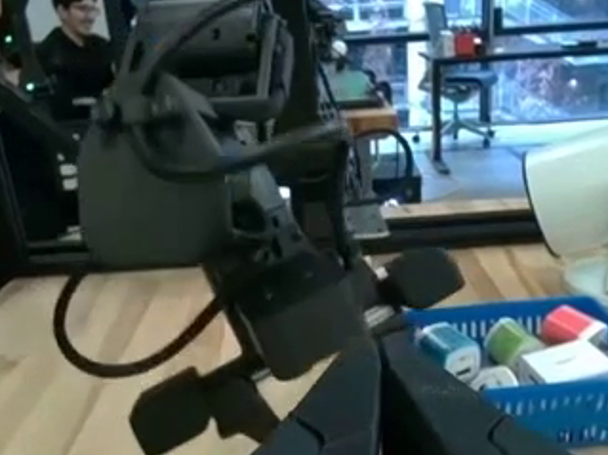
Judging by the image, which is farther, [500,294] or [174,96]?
[500,294]

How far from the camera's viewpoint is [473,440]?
0.217 ft

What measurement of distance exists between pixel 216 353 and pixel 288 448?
18.77 inches

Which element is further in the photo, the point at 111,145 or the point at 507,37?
the point at 507,37

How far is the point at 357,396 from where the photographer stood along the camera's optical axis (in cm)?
7.9

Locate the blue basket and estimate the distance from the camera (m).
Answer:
(559,375), 0.362 m

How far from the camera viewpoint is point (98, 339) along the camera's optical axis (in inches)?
22.43

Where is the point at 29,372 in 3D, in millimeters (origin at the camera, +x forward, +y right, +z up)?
(523, -230, -122)

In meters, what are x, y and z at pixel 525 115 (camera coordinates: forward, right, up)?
(4.162, 1.493, 0.754)

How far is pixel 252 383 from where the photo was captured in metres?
0.313

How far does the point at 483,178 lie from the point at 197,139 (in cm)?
333.8

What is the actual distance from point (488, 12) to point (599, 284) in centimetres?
382.8

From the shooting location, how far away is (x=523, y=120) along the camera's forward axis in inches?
164.10

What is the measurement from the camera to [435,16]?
4.021 m

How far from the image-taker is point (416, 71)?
4.143 meters

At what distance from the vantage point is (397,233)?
728 mm

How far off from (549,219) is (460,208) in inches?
10.88
